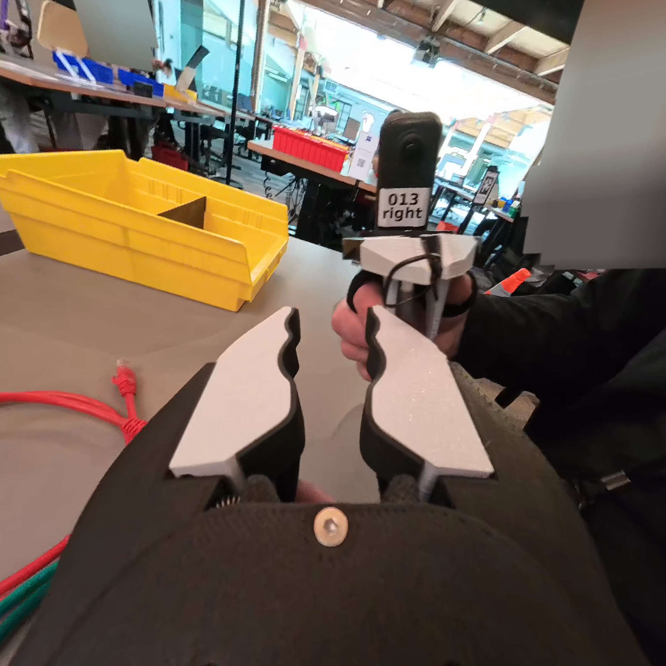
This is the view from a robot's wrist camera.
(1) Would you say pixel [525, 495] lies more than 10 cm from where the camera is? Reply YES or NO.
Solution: NO
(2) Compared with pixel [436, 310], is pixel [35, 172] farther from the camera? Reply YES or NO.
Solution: YES
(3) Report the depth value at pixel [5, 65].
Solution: roughly 144.7 cm
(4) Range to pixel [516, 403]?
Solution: roughly 144.1 cm
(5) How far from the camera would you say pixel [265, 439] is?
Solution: roughly 6.7 cm
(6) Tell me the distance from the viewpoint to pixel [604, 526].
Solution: roughly 19.7 cm
